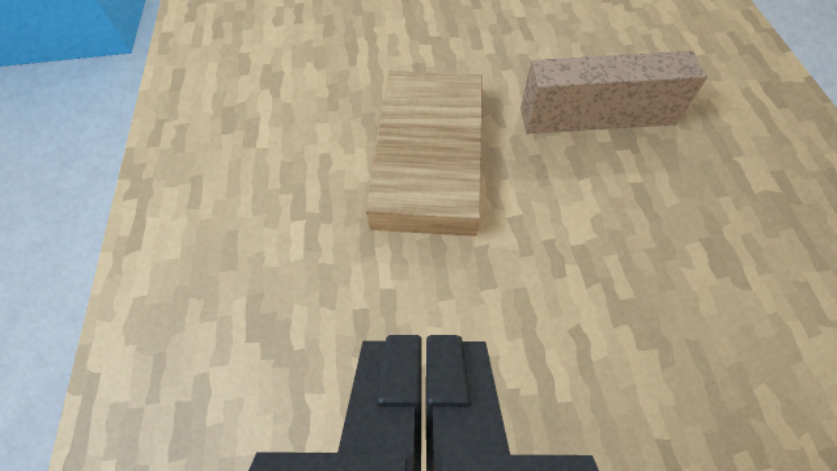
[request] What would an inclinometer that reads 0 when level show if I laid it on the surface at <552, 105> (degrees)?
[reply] 90°
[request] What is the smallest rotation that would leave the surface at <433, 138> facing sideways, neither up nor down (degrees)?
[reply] 90°
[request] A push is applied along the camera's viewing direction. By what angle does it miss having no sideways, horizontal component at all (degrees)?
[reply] 30°
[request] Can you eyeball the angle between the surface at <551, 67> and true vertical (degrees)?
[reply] 90°
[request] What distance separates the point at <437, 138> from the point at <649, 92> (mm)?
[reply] 194 mm
